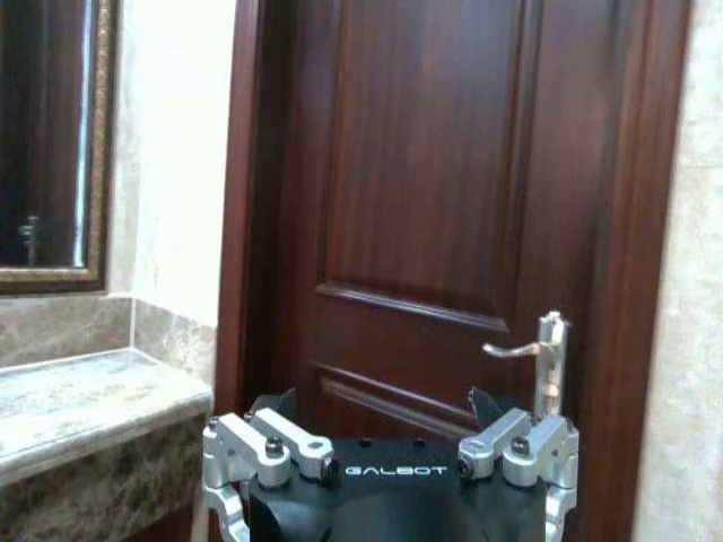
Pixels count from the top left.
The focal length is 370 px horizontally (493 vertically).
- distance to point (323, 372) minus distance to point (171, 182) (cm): -13.5
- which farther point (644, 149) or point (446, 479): point (644, 149)
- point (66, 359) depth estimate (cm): 90.7
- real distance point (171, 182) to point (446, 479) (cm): 105.2
